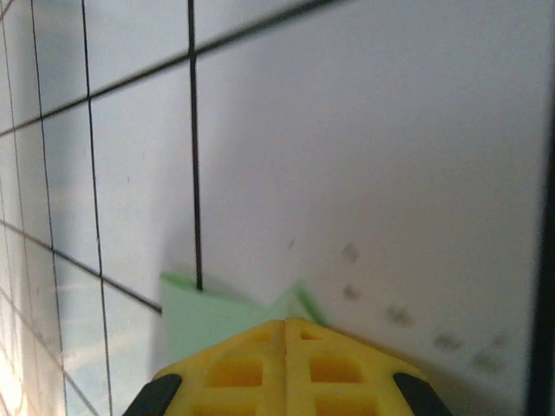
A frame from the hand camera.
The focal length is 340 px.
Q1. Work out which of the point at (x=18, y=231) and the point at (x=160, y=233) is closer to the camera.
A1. point at (x=160, y=233)

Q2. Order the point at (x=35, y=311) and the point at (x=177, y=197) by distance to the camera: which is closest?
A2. point at (x=177, y=197)

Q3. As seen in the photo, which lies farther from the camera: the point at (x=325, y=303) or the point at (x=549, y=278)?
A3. point at (x=325, y=303)

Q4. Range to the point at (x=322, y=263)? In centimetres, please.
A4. 8.7

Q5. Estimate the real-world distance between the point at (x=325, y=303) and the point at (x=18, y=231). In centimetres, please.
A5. 38.2

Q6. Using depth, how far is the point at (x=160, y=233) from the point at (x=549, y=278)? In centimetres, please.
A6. 12.8

